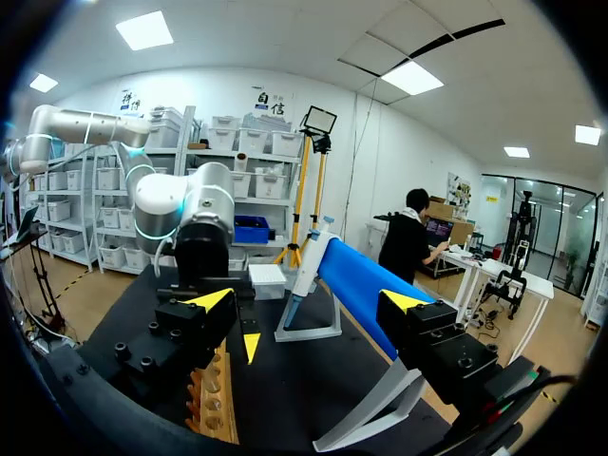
Measured from the camera, the closer of the point at <332, 227> and the pipette seen at <301, 279> is the pipette seen at <301, 279>.
Measured from the camera, the closer of the point at <339, 234> and the point at <436, 73> is the point at <436, 73>.
Measured from the camera, the closer of the point at <287, 250> and the point at <475, 187> is the point at <287, 250>.
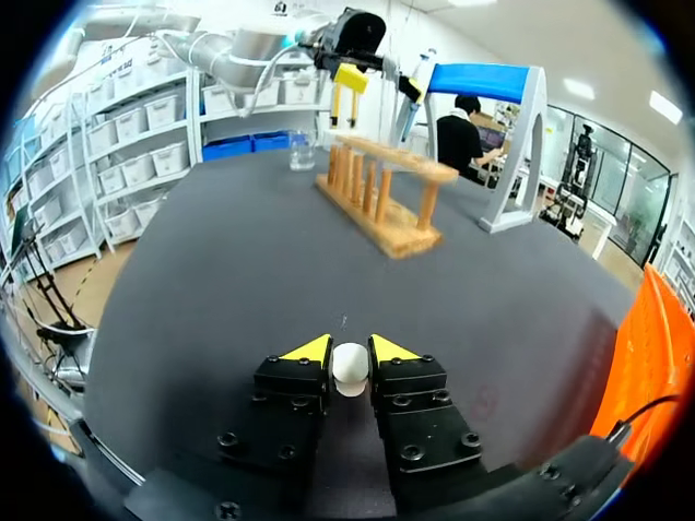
Measured from the camera, the closer of the point at <166, 185> and the stopper seen at <350, 369> is the stopper seen at <350, 369>.
Measured from the camera, the closer of the point at <387, 185> and the point at <464, 376> is the point at <464, 376>.
Measured from the camera, the closer of the point at <257, 78> and the point at <499, 122> is the point at <257, 78>.
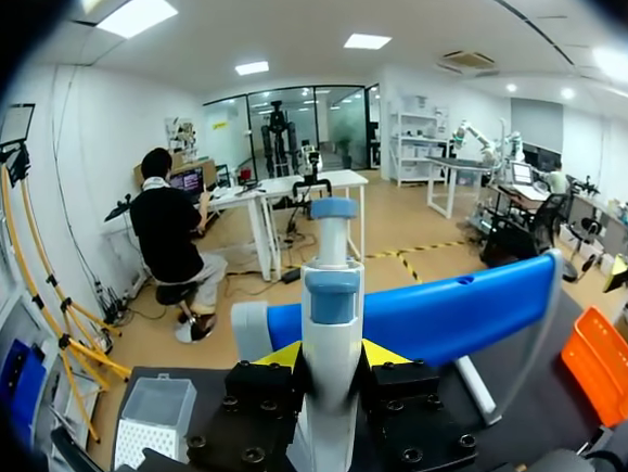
Measured from the camera, the closer of the point at <265, 437> and the point at <460, 200> is the point at <265, 437>.
Measured from the camera, the closer of the point at <250, 124> and the point at <415, 271> is the point at <415, 271>.
Measured from the camera, the closer of the point at <444, 239> and the point at <258, 354> is the point at <258, 354>.
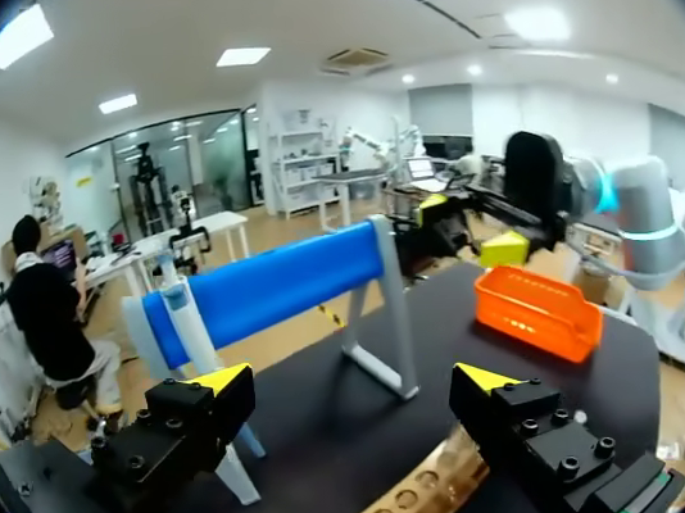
Measured from the camera, the closer of the blue pipette stand seen at <287, 286> and the point at <171, 159> is the blue pipette stand seen at <287, 286>.
Measured from the camera, the closer of the point at <259, 142> and the point at <348, 494> is the point at <348, 494>.
Measured from the camera, the closer of the point at <244, 148> and the point at <286, 218> is the point at <286, 218>.
